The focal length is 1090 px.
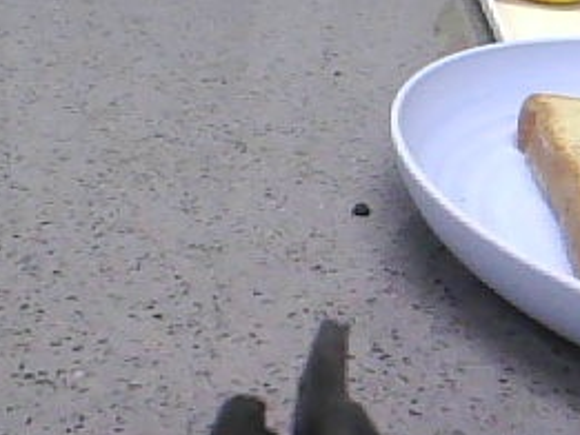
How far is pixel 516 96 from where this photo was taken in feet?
1.266

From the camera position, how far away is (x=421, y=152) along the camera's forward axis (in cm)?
33.2

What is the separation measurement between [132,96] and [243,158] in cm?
6.2

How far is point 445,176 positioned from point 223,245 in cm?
7.7

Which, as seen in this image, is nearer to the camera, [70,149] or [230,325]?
[230,325]

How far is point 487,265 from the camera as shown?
0.867ft

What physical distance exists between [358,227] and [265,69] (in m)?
0.129

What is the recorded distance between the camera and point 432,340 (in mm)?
271

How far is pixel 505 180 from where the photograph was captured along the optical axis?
1.152ft

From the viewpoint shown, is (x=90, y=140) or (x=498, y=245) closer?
(x=498, y=245)

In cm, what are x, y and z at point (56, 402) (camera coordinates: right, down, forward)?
(-5.0, 4.0, 23.6)

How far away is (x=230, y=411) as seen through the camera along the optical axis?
11.1cm

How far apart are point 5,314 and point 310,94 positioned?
18.3 centimetres

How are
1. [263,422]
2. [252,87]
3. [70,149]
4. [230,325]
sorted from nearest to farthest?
[263,422] → [230,325] → [70,149] → [252,87]

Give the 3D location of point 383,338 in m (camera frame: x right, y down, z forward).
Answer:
(0.023, 0.030, 0.270)

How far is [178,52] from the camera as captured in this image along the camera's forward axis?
442 millimetres

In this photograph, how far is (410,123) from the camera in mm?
332

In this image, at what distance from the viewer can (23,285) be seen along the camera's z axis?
0.277 metres

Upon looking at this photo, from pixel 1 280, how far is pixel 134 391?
0.188 feet

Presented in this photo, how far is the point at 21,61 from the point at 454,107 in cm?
16.7

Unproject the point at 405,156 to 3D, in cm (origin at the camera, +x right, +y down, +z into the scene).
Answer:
(3.1, -1.6, 29.1)

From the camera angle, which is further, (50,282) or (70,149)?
(70,149)

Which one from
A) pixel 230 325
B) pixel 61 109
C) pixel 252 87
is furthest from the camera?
pixel 252 87
